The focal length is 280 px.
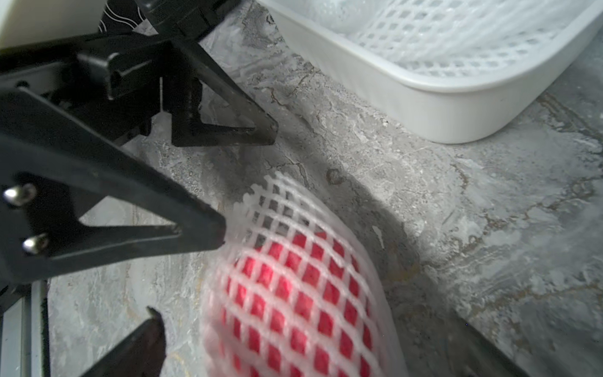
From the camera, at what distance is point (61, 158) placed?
0.284 ft

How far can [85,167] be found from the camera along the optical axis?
0.291 ft

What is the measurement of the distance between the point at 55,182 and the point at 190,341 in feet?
0.42

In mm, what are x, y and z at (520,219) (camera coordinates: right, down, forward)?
(117, 15, 150)

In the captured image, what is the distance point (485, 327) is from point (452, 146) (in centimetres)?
9.8

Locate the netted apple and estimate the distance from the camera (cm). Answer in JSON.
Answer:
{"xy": [299, 312], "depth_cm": 10.4}

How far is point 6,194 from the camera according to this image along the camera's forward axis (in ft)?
0.29

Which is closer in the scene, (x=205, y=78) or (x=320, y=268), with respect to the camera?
(x=320, y=268)

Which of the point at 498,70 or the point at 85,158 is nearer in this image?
the point at 85,158

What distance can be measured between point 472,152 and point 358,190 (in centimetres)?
7.4

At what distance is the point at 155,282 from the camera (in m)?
0.22

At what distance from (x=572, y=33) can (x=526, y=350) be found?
0.13m

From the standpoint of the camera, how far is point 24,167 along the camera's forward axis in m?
0.09

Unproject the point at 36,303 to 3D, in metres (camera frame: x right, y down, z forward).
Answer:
(-0.227, 0.091, 0.253)

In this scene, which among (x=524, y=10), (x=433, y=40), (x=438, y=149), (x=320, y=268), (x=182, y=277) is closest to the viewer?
(x=320, y=268)

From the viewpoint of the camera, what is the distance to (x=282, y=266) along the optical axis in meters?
0.11

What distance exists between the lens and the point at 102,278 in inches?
9.43

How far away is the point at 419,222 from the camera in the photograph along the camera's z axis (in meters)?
0.17
